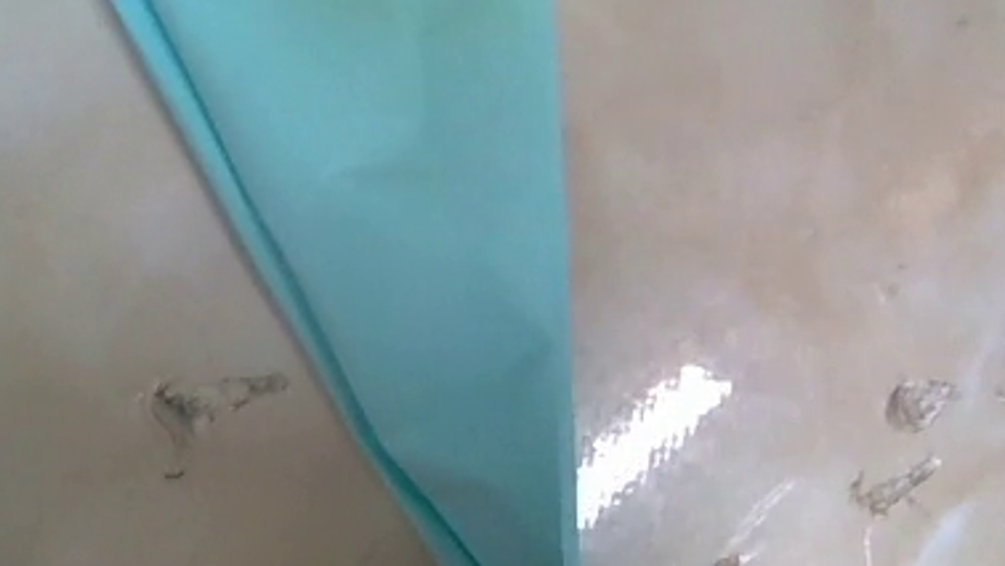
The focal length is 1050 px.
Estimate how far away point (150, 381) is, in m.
0.093
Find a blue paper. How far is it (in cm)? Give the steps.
Pixel: (336, 14)
Edge pixels: (235, 222), (554, 36)
Apparent size = sqrt((554 - 235)**2 + (222 - 36)**2) = 369 px
True size ~ 3.6 cm
Distance = focal length * true size / apparent size = 1050 * 3.6 / 369 = 10.2 cm
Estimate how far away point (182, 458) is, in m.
0.094
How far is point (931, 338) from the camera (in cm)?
12.7
